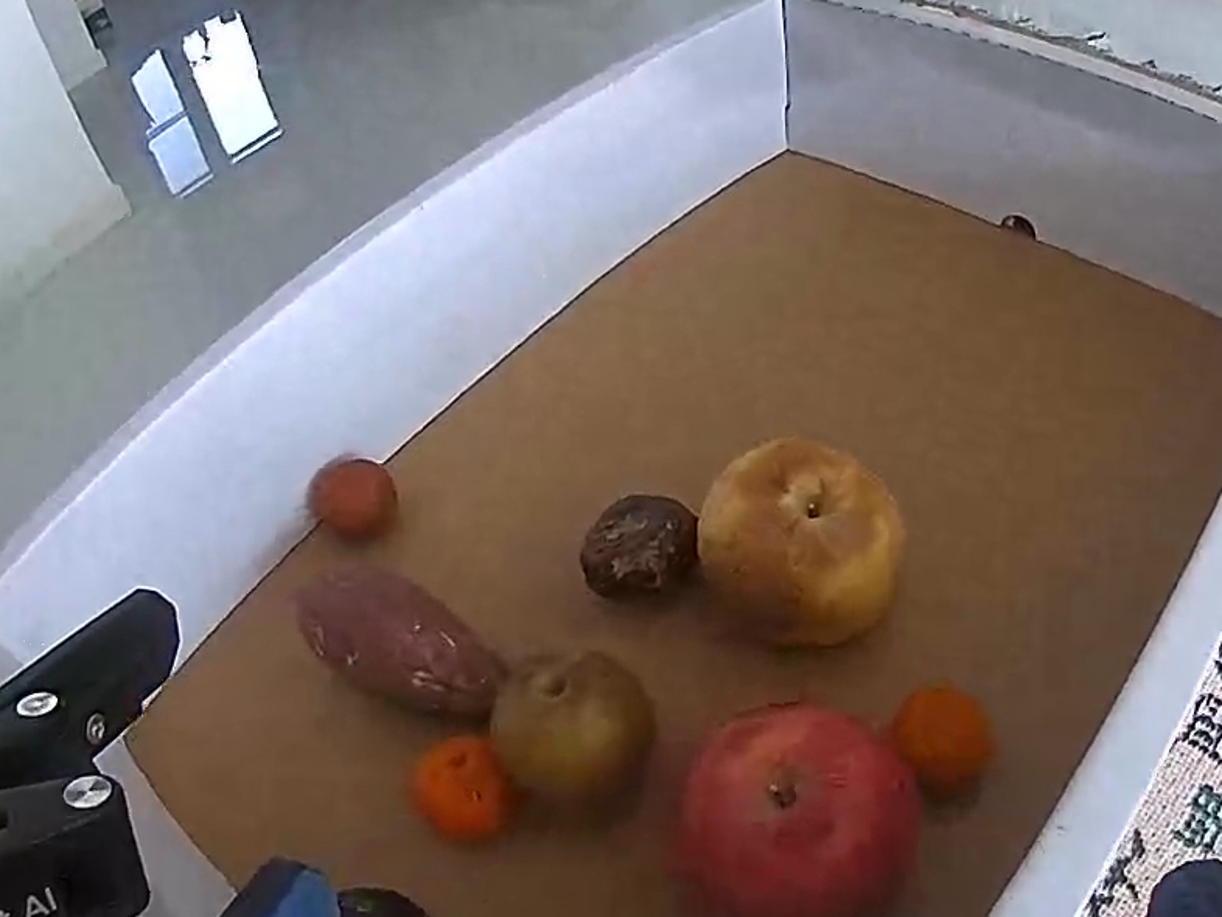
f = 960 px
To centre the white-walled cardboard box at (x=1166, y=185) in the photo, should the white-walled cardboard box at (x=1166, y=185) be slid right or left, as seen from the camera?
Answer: left
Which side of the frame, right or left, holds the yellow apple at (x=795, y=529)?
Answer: right
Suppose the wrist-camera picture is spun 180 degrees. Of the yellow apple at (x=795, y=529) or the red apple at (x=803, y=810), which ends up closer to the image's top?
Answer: the red apple
